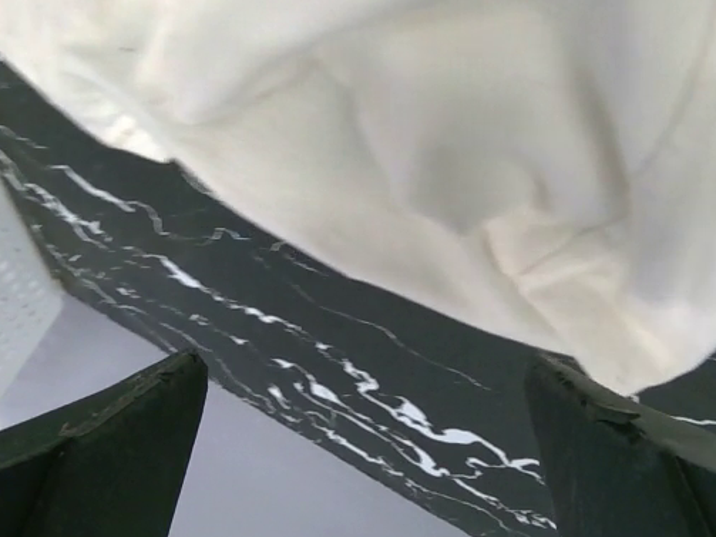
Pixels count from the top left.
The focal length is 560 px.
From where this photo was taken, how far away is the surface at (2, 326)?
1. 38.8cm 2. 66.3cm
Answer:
1.
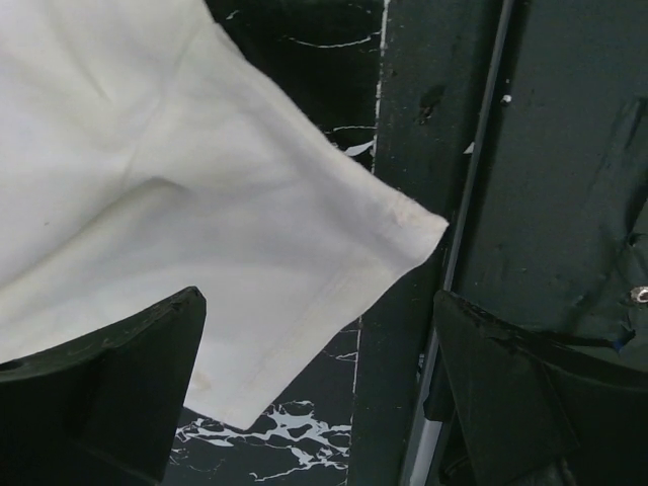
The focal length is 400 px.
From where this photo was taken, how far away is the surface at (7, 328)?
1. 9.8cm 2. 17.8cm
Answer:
2.
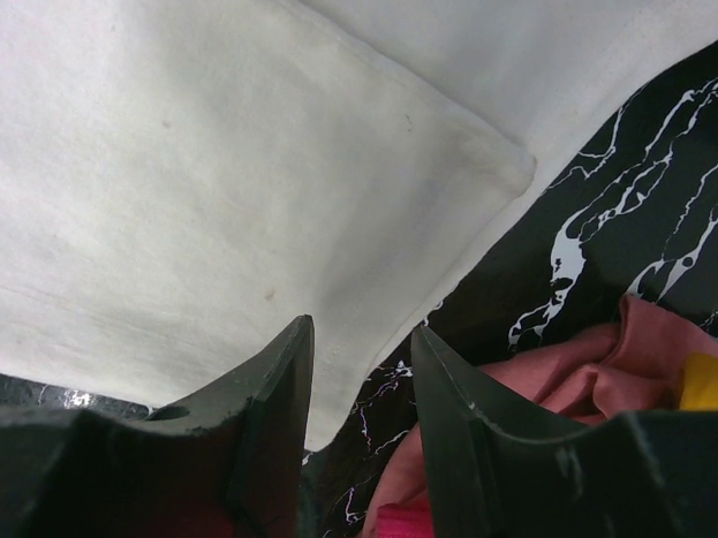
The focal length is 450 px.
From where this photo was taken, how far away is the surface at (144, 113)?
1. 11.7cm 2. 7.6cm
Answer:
1.
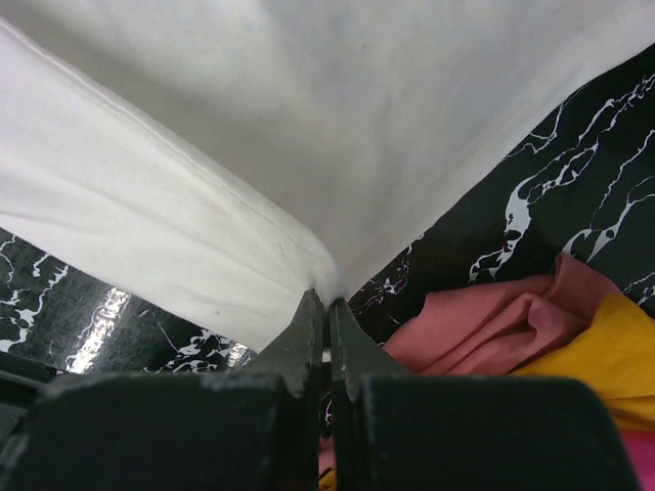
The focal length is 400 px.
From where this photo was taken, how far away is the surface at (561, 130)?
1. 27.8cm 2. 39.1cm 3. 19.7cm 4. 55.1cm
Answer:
3.
